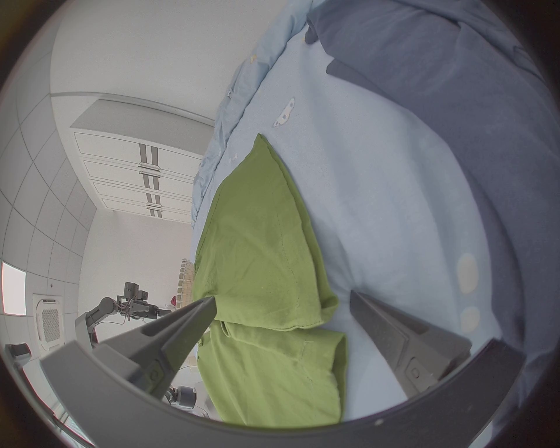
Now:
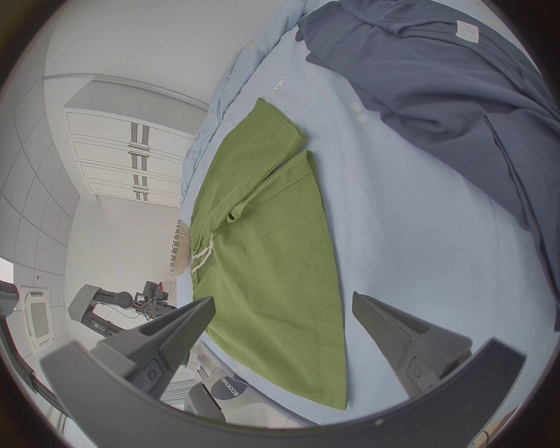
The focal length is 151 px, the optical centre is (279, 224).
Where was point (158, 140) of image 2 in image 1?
[168, 161]
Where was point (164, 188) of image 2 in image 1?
[177, 206]
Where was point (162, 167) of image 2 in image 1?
[174, 187]
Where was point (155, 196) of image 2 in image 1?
[169, 213]
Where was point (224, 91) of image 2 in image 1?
[226, 114]
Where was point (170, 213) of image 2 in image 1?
[184, 229]
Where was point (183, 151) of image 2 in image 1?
[194, 172]
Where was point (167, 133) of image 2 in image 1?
[176, 154]
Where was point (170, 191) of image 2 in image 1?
[183, 209]
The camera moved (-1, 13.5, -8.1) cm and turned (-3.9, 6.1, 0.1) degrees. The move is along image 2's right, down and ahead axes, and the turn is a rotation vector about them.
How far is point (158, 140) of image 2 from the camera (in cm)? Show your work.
Match in image 1: (168, 161)
Lens distortion: too large to triangulate
Depth ≈ 109.0 cm
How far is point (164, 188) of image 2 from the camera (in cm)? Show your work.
Match in image 1: (177, 206)
Lens distortion: too large to triangulate
Depth ≈ 176.1 cm
